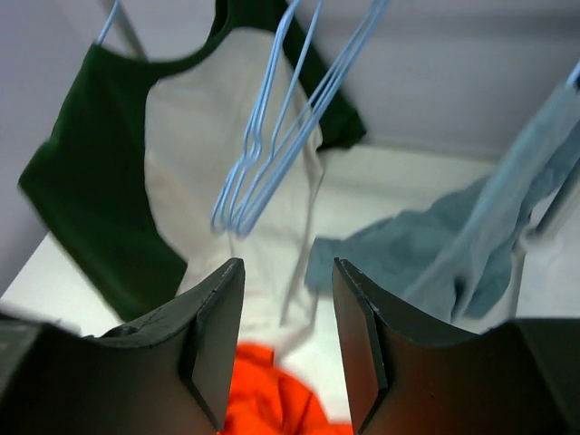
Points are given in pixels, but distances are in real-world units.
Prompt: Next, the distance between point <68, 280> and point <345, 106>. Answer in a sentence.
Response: The segment joining point <68, 280> and point <345, 106> has a length of 23 in.

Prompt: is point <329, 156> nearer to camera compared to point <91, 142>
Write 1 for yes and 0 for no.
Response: 0

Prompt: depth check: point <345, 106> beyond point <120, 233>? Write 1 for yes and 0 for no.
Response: 1

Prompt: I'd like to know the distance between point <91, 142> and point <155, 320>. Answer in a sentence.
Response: The real-world distance between point <91, 142> and point <155, 320> is approximately 14 in.

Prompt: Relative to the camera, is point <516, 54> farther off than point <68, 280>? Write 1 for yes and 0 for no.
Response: 0

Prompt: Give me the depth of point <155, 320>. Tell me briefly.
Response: The camera is separated from point <155, 320> by 3 in.

